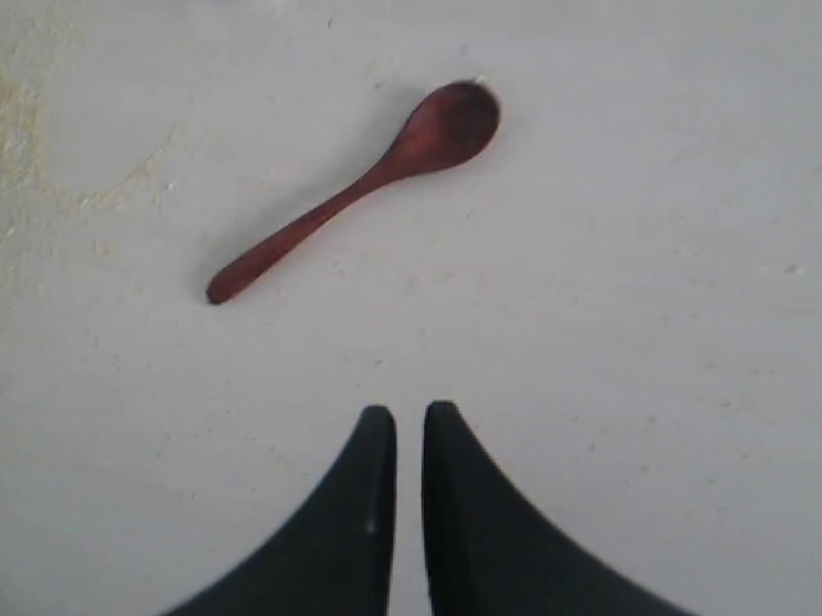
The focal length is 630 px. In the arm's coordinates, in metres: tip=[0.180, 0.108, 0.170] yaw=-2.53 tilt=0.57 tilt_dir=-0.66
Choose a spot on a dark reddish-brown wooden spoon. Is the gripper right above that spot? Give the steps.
Dark reddish-brown wooden spoon: at (455, 122)
Going straight down, the gripper lands at: (471, 420)
Error right in the image ≈ -0.007 m
Error up in the image ≈ 0.148 m
Image right, in the arm's axes = (cos(yaw), sin(yaw)) = (cos(-2.53), sin(-2.53)) = (-0.819, -0.574)
Image up, in the arm's axes = (-sin(yaw), cos(yaw)) = (0.574, -0.819)
Move = error right * image right + error up * image up = -0.007 * (-0.819, -0.574) + 0.148 * (0.574, -0.819) = (0.091, -0.117) m
New position = tip + move = (0.180, 0.108) + (0.091, -0.117) = (0.271, -0.009) m
Length of the move = sqrt(0.091^2 + (-0.117)^2) = 0.148 m
Lined up (within 0.02 m)? 0.148 >= 0.02, so no
